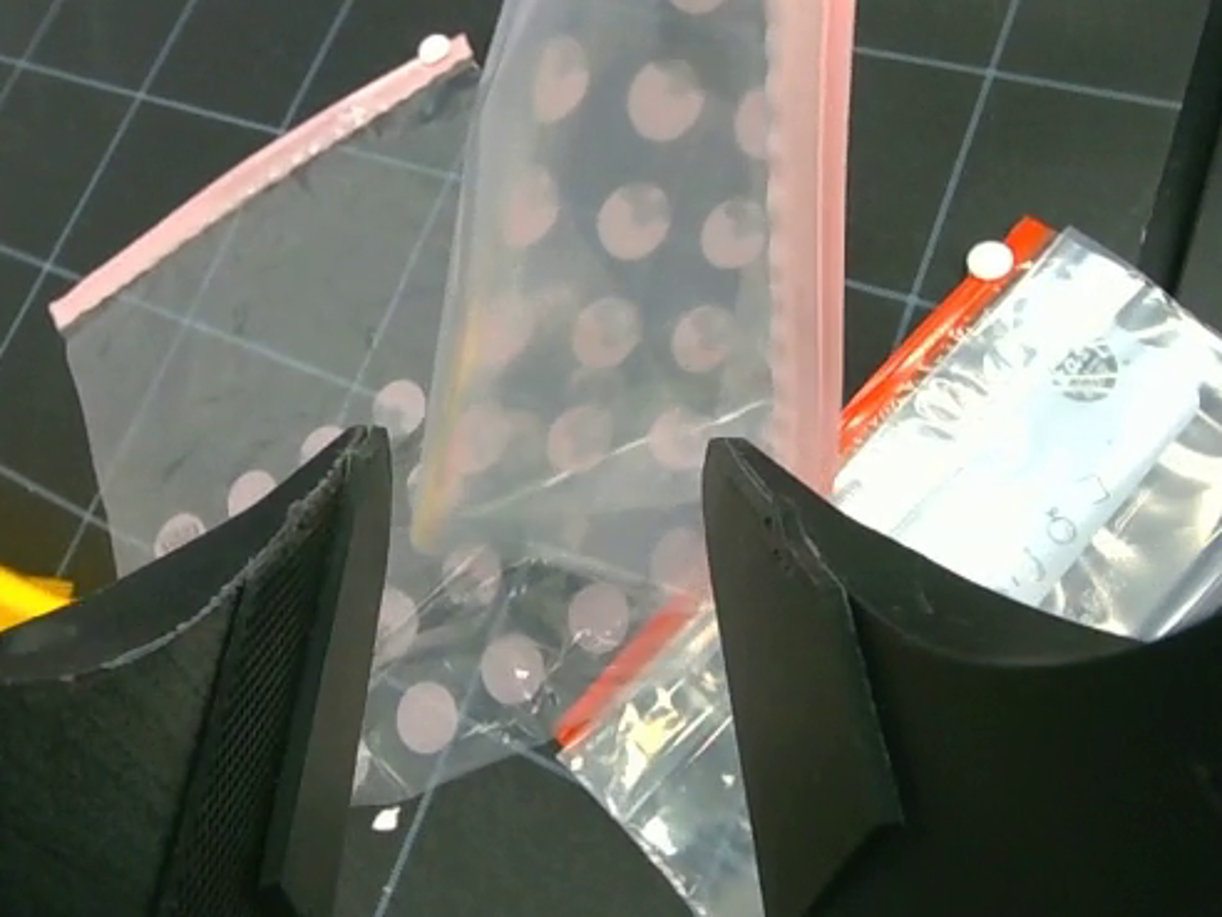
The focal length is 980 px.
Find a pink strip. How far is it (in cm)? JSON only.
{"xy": [393, 90], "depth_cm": 48.8}
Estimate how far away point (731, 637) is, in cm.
12.1
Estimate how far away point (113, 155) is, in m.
0.540
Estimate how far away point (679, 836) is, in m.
0.335
